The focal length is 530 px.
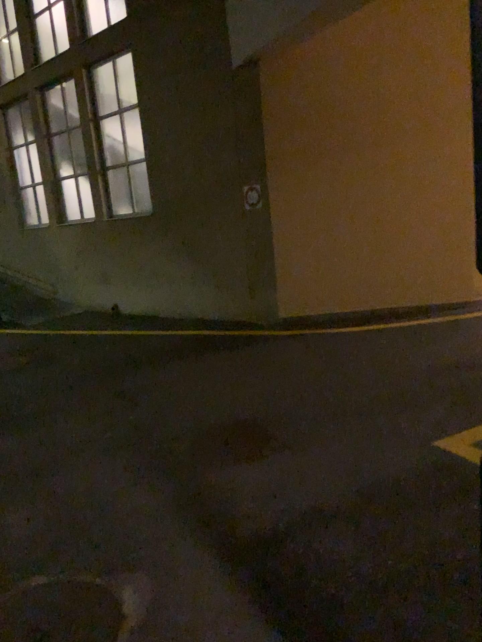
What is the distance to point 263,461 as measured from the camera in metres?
3.43

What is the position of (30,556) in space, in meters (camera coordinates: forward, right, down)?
(2.61, -1.03, 1.19)

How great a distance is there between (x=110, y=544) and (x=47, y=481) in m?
1.03

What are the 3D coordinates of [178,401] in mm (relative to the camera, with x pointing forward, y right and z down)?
(4898, -567, 804)

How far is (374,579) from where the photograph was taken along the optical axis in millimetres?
2203

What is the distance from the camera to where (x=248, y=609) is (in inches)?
82.7

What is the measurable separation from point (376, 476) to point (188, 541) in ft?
3.79

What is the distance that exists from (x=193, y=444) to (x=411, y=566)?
1.92m

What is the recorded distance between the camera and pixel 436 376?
477cm

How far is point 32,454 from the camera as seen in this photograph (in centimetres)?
401

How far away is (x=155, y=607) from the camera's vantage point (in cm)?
215

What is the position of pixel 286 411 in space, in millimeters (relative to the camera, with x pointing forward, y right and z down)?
(4348, 378, 795)

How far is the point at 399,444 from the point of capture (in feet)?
11.4

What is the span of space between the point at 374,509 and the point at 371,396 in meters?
1.80

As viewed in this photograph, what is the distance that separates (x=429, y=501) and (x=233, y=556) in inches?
41.6

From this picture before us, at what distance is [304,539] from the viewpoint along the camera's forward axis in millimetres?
2529

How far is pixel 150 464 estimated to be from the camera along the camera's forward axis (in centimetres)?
357
